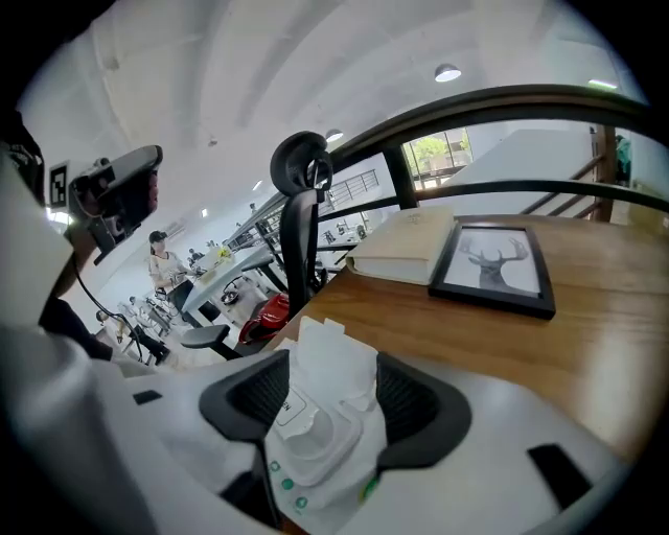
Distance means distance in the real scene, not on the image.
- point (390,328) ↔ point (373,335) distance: 2 centimetres
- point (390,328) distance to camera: 18 centimetres
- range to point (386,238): 28 centimetres
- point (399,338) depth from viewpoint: 16 centimetres
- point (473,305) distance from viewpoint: 15 centimetres
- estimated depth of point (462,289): 16 centimetres
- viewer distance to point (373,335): 18 centimetres
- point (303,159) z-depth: 36 centimetres
